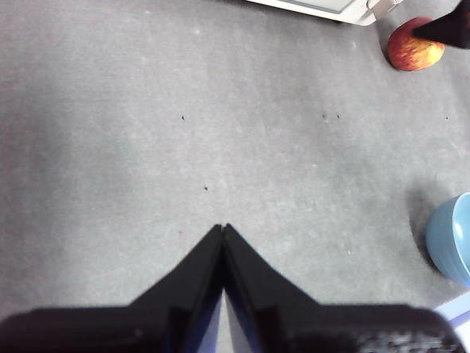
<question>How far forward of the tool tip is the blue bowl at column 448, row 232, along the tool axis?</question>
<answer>Approximately 0.260 m.</answer>
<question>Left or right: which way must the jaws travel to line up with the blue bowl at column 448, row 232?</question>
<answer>Right.</answer>
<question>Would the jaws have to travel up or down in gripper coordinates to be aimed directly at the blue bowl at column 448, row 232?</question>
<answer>Down.</answer>
